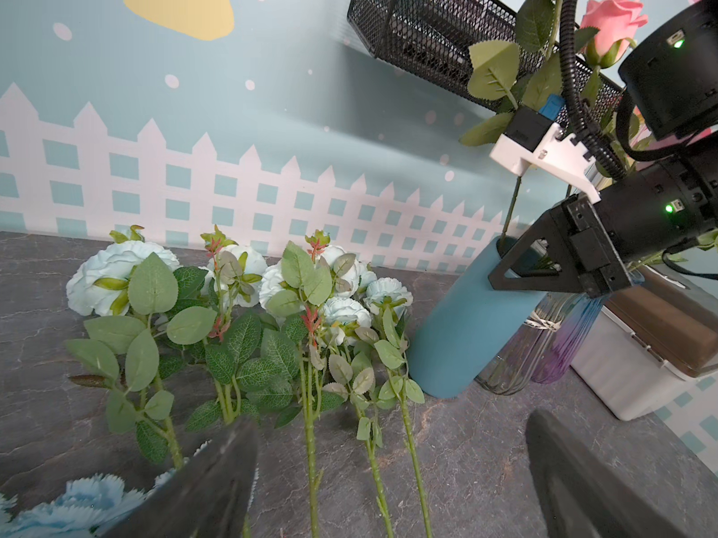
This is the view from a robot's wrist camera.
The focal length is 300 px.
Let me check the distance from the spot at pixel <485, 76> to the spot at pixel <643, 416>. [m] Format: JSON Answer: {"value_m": 0.652}
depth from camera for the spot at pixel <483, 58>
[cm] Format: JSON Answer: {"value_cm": 22.2}
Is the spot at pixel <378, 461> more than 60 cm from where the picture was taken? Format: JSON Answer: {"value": false}
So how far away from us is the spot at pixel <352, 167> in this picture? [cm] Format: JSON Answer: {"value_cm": 52.6}
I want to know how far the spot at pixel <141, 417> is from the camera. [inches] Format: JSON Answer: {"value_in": 9.7}
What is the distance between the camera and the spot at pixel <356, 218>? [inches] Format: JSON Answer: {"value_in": 23.0}
